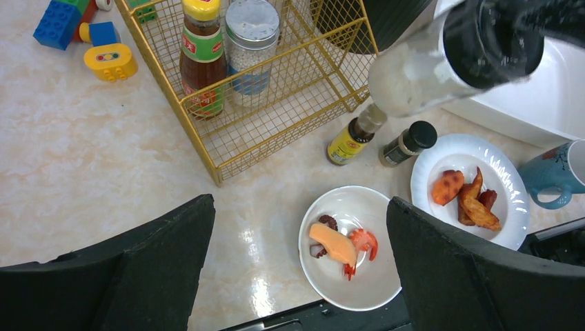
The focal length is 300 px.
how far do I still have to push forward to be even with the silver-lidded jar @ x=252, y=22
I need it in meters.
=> 0.228 meters.
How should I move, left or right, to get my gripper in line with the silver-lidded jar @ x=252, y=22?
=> Left.
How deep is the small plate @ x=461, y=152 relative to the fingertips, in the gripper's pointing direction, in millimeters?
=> 254 millimeters.
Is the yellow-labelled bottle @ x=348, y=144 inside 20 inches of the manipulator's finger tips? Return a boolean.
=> True
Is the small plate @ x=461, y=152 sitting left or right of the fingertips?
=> Right.
